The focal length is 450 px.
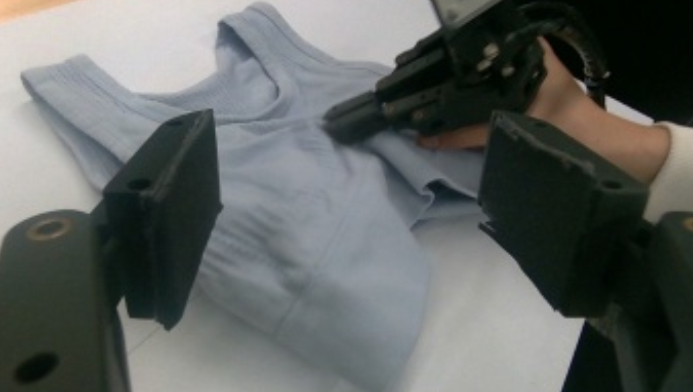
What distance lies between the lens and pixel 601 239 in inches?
3.23

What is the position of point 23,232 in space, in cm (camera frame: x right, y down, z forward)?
(-5.2, 0.6, 6.9)

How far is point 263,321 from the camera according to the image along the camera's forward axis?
0.786ft

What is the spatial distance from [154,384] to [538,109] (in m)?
0.269

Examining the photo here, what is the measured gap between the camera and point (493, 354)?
0.937 ft

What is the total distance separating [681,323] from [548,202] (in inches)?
1.26

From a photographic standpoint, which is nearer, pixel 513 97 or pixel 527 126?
pixel 527 126

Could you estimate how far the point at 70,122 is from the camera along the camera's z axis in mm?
304

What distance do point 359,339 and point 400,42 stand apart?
35.8 centimetres

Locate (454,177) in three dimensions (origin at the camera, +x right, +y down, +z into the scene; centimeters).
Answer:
(7.6, -1.3, 31.9)

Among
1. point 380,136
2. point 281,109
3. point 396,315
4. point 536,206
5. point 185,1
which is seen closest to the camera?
point 536,206

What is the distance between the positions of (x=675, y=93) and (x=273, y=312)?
3.400 feet

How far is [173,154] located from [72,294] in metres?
0.035

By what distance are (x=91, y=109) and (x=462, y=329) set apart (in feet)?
1.001

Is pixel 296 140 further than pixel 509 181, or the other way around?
pixel 296 140

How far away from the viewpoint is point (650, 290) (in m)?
0.075

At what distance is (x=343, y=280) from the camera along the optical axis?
23.9 cm

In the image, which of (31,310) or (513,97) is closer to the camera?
(31,310)

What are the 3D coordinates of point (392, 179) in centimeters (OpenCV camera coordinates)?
(3.3, -1.2, 32.3)

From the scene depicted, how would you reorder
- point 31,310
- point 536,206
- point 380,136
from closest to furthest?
point 31,310 < point 536,206 < point 380,136

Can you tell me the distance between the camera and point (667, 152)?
0.299 metres

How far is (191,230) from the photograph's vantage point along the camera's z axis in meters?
0.091

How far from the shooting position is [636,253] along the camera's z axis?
3.10 inches
